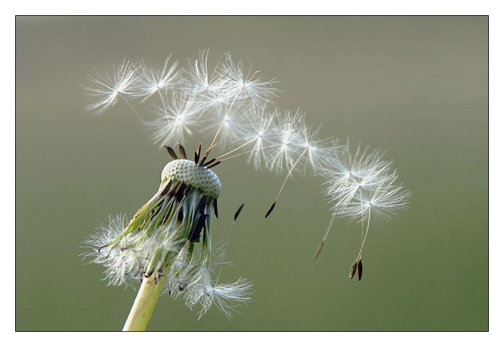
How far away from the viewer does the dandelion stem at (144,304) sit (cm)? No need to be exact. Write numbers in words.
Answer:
Eleven centimetres.
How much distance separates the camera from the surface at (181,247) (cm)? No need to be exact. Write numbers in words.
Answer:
Eleven centimetres.
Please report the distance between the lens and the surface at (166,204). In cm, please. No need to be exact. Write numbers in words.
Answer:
Eleven centimetres.
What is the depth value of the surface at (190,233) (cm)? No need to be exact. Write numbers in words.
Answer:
Eleven centimetres.
